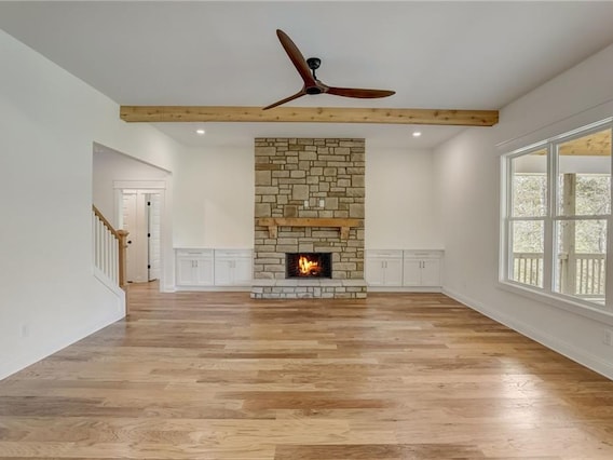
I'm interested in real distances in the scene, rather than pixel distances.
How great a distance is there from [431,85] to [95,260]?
4508mm

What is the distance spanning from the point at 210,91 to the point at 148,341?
9.70 ft

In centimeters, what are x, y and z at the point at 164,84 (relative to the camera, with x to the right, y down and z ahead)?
(-161, -165, 353)

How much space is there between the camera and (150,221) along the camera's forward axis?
7.20 metres

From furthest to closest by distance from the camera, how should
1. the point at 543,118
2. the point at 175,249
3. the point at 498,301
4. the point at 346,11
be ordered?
the point at 175,249, the point at 498,301, the point at 543,118, the point at 346,11

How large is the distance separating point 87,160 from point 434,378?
169 inches

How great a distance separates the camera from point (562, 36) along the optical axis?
249 cm

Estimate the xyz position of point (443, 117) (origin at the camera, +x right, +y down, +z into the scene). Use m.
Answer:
(1.88, -1.56, 4.24)

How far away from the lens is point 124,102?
4.06 m

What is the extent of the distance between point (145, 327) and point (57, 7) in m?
3.31

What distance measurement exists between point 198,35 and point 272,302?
3907mm

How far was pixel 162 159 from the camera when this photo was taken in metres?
5.43

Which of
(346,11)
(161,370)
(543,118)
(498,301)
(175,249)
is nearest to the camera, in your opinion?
(346,11)

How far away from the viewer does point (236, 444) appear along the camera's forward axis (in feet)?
6.05

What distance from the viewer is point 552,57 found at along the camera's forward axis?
9.27ft

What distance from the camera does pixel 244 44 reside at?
8.84ft

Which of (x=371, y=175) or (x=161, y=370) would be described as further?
(x=371, y=175)

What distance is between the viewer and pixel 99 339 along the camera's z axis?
351 cm

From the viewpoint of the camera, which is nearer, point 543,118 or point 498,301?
point 543,118

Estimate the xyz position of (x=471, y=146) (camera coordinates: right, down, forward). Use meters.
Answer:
(2.65, -1.35, 4.95)

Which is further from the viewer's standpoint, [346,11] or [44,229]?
[44,229]

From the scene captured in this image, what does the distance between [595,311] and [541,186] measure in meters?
1.54

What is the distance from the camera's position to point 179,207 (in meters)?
6.23
